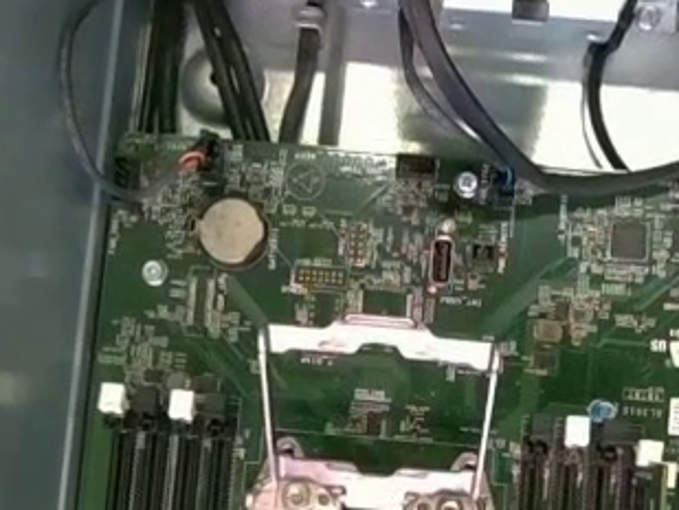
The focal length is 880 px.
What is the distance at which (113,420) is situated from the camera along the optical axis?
0.26 meters

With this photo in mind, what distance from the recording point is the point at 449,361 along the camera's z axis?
0.26m

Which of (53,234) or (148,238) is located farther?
(148,238)

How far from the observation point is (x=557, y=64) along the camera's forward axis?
0.967 ft

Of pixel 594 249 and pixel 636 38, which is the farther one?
pixel 636 38

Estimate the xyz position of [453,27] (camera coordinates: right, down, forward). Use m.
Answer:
(0.027, -0.052, 0.208)

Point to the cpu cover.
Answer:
(379, 341)

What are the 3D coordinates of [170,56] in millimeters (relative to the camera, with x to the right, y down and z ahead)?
(-56, -66, 306)

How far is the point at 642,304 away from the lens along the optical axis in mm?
263

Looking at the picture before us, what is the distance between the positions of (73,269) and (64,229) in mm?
14

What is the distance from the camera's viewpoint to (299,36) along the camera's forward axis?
0.31m

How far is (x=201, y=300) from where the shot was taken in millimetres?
275

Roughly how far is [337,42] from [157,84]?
0.202 ft

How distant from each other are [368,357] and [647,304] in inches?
3.45

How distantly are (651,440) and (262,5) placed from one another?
191 millimetres

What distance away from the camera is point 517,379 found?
26.2 cm

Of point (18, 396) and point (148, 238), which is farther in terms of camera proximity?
point (148, 238)

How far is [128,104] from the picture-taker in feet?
0.97
